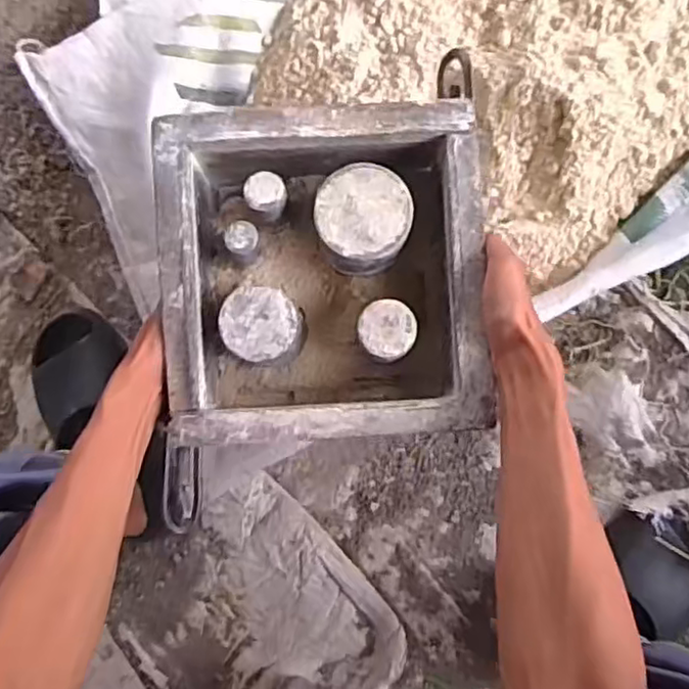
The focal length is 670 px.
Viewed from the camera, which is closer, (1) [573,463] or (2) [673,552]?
(1) [573,463]

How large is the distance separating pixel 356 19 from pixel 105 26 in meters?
0.263

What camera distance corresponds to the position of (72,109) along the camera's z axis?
0.711 metres

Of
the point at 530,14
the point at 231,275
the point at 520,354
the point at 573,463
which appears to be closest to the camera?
the point at 573,463

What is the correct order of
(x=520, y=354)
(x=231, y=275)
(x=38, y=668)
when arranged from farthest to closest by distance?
(x=231, y=275), (x=520, y=354), (x=38, y=668)

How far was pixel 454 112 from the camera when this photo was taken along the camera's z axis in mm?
503

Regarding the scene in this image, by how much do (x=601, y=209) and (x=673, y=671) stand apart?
1.385 feet

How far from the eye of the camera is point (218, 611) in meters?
0.715

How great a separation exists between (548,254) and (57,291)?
53.1 cm

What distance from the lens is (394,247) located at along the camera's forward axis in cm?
51.0

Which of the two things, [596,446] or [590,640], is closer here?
[590,640]

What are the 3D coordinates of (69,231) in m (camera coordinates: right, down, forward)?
(-0.307, -0.126, 0.745)

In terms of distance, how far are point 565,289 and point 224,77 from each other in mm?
419

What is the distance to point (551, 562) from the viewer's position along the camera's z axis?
0.396m

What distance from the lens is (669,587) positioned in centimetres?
60.7

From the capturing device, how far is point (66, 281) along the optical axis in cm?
74.7

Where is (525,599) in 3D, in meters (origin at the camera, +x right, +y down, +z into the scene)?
(0.106, 0.149, 0.392)

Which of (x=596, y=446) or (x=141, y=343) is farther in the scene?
(x=596, y=446)

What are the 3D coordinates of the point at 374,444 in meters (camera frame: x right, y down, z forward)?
(0.032, 0.106, 0.714)

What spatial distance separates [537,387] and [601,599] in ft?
0.453

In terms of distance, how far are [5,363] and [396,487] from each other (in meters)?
0.455

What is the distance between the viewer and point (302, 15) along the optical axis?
0.703 m

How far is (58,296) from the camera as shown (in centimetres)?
74.6
